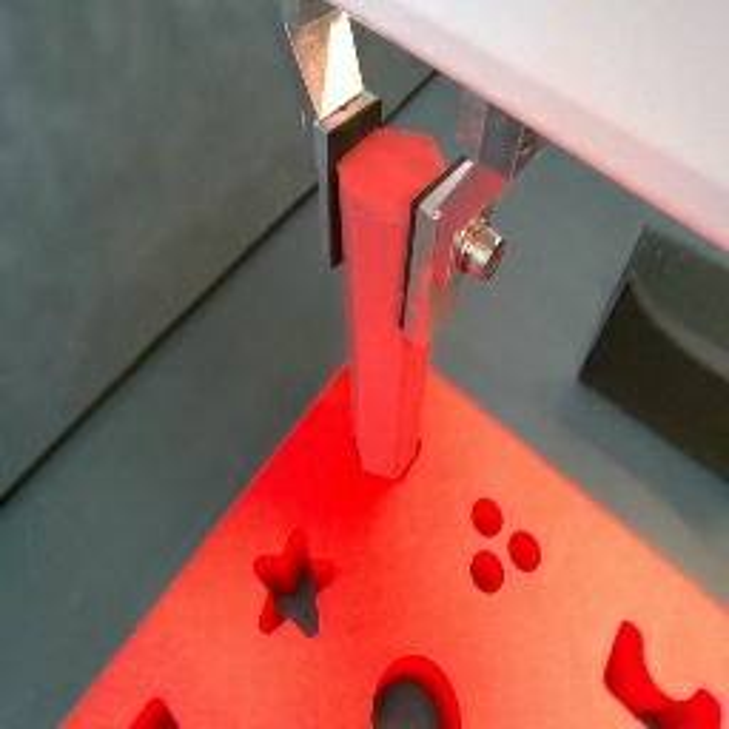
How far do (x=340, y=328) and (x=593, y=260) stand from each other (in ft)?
0.700

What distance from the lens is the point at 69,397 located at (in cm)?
28.5

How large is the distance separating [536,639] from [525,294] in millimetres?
210

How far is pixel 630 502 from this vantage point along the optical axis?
268mm

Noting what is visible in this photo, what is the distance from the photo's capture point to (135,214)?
0.310 metres

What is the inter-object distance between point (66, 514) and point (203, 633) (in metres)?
0.135

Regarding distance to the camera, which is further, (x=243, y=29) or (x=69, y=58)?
(x=243, y=29)

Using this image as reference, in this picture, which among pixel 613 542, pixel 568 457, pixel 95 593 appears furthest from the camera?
pixel 568 457

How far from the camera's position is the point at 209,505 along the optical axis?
0.886 ft

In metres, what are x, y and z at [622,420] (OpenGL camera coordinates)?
(0.177, -0.026, -0.295)

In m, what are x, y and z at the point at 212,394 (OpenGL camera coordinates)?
(-0.099, -0.014, -0.307)

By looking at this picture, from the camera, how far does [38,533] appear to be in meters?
0.263

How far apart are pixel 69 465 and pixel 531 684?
279 millimetres

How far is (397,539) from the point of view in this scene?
21.0 centimetres

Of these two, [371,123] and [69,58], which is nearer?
[371,123]

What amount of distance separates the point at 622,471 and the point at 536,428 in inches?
2.12

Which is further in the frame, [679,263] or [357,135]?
[679,263]

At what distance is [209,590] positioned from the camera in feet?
0.656

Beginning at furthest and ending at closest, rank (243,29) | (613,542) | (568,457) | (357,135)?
(243,29) → (568,457) → (613,542) → (357,135)

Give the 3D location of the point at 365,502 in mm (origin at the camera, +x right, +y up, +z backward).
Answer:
(5, -50, -218)

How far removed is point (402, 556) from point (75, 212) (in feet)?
0.858

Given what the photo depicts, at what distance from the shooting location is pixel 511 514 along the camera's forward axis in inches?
8.45

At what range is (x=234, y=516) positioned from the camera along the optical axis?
0.708 feet
